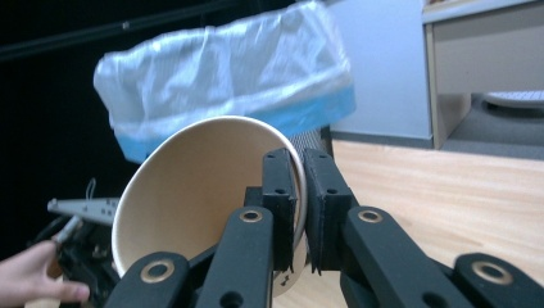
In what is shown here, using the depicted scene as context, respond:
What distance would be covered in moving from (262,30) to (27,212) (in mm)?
1269

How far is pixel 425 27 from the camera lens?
50.29 inches

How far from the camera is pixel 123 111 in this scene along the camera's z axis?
235 mm

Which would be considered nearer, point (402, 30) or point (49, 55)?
point (49, 55)

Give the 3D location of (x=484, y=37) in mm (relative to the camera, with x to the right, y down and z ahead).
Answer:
(889, -484, 1154)

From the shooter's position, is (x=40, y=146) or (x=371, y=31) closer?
(x=40, y=146)

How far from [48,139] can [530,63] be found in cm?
189.7

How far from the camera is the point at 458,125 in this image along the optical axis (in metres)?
1.670

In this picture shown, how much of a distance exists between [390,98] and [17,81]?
5.458 feet

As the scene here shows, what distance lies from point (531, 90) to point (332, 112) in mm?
1378

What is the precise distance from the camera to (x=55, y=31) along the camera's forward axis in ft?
3.323

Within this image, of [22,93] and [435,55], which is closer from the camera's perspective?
[22,93]

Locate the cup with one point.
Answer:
(205, 191)

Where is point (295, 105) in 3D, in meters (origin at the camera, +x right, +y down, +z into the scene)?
(0.018, -0.036, 0.209)

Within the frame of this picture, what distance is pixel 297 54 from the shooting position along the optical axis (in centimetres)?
21.4

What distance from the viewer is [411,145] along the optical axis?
1.596 meters

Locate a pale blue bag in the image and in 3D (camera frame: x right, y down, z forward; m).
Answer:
[225, 77], at (-0.033, -0.054, 0.198)

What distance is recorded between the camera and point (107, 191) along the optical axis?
120.1cm

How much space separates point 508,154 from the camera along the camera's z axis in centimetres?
129.8
